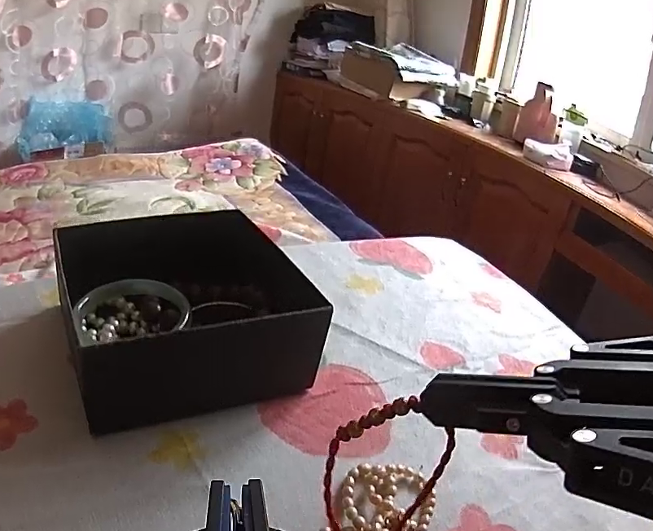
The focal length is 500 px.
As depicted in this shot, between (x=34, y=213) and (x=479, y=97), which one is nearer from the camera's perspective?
(x=34, y=213)

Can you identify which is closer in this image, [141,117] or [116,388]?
[116,388]

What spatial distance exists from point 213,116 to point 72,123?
24.92 inches

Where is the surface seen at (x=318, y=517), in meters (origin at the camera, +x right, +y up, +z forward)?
(-0.001, -0.112, 0.206)

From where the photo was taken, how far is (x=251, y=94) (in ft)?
7.350

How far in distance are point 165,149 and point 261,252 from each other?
197.6cm

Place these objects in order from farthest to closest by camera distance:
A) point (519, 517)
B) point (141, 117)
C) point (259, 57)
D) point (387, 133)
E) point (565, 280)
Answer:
point (259, 57) → point (141, 117) → point (387, 133) → point (565, 280) → point (519, 517)

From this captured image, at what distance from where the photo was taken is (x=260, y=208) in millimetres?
1236

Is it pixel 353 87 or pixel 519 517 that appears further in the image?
pixel 353 87

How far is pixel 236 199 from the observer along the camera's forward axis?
1.267m

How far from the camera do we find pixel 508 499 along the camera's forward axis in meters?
0.239

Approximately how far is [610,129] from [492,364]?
65.87 inches

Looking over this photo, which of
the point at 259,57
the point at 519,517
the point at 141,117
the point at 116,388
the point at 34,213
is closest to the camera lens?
the point at 116,388

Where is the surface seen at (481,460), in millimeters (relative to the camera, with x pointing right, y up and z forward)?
(92, -105, 261)

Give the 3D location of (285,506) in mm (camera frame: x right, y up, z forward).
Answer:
(-16, -108, 208)

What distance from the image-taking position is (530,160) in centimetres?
141.1

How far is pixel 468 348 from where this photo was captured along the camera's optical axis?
36.0cm

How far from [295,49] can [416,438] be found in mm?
2273

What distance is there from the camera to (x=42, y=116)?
1.740 metres

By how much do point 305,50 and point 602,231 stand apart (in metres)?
1.518

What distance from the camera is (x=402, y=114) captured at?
1.735 meters

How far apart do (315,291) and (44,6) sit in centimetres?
197.3

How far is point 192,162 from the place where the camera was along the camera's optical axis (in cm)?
140.8
